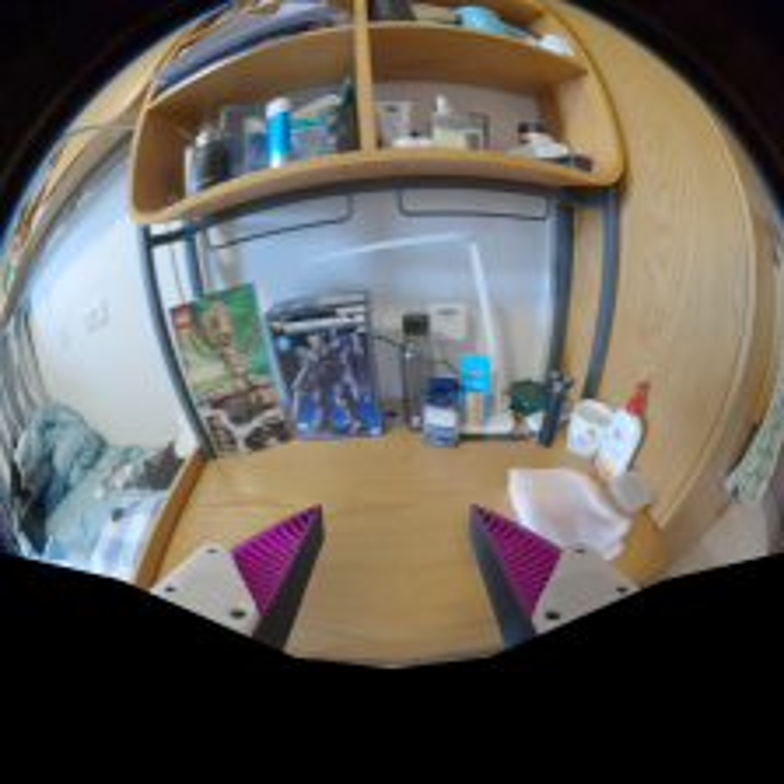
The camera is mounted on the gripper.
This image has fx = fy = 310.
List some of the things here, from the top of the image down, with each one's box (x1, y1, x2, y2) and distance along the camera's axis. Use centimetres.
white desk lamp: [304, 231, 514, 434], 65.0 cm
robot model kit box: [172, 284, 290, 455], 54.5 cm
robot model kit box: [266, 290, 382, 438], 56.3 cm
dark transparent water bottle: [399, 312, 434, 430], 59.7 cm
white glue bottle: [595, 382, 648, 480], 42.0 cm
white mug: [567, 399, 612, 458], 54.9 cm
white cloth: [508, 469, 630, 560], 41.8 cm

